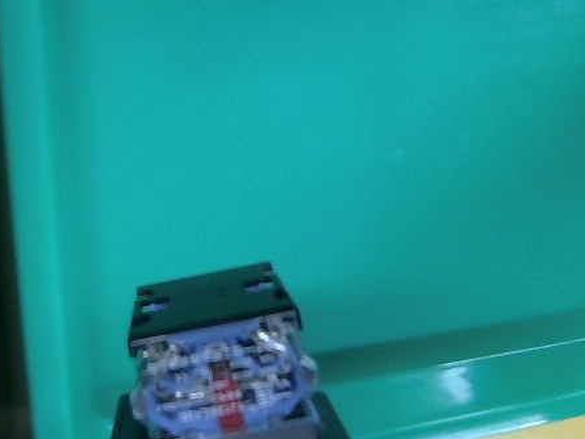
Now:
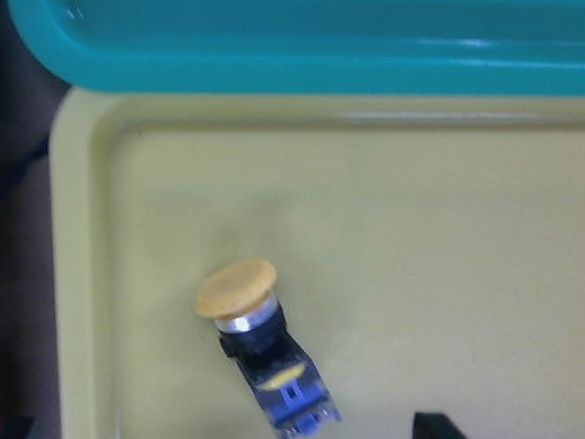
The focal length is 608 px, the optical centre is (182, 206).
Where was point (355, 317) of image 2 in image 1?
out of view
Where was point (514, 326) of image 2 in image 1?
out of view
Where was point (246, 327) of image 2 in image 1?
out of view
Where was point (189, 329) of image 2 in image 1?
out of view
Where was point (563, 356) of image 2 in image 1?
out of view
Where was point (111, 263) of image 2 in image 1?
out of view
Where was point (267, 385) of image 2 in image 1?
out of view
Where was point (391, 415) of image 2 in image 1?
out of view
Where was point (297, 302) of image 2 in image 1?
out of view
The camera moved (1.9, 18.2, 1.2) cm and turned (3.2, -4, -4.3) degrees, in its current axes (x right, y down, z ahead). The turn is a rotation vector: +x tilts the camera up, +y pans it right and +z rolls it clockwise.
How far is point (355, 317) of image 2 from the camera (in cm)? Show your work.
In image 1: out of view, so can't triangulate
Depth by eye ≈ 29.1 cm
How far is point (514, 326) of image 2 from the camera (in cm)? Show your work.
In image 1: out of view, so can't triangulate
Depth by eye ≈ 30.2 cm
